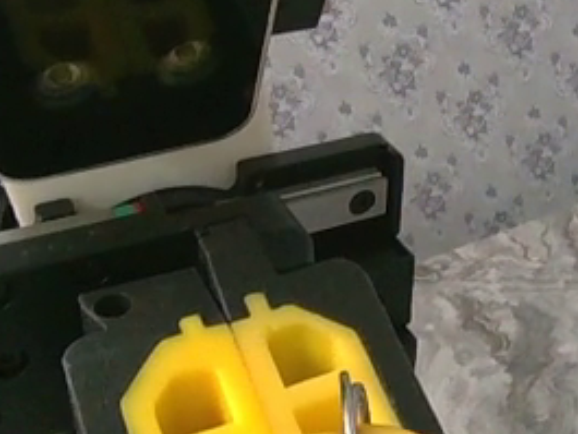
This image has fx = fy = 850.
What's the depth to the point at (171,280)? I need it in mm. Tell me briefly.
Looks like 152 millimeters.
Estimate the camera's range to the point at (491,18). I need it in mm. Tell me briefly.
753 millimeters from the camera.
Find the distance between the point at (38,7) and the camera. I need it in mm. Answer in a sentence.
It's 113 millimeters away.
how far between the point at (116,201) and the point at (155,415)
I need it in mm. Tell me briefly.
50 millimeters
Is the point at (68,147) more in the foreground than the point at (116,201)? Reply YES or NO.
YES
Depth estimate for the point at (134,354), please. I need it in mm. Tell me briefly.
136 millimeters.
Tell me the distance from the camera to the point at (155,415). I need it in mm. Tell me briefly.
Roughly 128 millimeters from the viewpoint.
